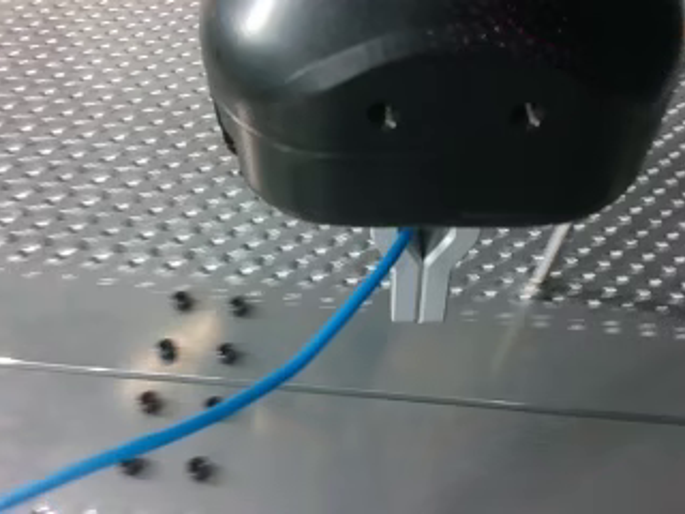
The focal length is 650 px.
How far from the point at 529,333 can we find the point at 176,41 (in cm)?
34.6

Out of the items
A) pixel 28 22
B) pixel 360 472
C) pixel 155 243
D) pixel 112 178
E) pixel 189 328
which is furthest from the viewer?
pixel 28 22

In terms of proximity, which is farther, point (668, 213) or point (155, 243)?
point (668, 213)

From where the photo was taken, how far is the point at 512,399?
0.33 metres

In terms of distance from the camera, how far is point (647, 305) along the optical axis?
1.211ft

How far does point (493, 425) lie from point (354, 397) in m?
0.07

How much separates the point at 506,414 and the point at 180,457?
0.515 feet

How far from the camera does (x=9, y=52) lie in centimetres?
48.6

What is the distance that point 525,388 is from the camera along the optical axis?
0.33 metres

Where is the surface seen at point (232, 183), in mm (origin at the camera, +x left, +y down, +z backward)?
(69, -46, -415)

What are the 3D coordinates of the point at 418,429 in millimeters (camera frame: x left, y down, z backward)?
(-37, 84, -312)

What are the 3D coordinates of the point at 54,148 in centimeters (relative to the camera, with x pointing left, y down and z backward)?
(18.3, -6.8, -42.5)

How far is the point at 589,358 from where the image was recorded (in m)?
0.34

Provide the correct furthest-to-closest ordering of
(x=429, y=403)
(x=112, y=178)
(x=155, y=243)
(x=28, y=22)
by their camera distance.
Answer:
1. (x=28, y=22)
2. (x=112, y=178)
3. (x=155, y=243)
4. (x=429, y=403)

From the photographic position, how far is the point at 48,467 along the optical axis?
0.29 metres

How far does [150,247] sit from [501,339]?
0.20 meters

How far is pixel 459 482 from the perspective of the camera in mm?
295

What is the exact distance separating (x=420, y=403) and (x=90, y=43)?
37.2cm

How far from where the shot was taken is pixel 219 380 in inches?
12.72

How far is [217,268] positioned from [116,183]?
9.4cm

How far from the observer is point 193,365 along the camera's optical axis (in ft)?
1.08

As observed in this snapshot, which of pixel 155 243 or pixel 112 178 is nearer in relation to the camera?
pixel 155 243

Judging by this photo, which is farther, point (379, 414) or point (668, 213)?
point (668, 213)
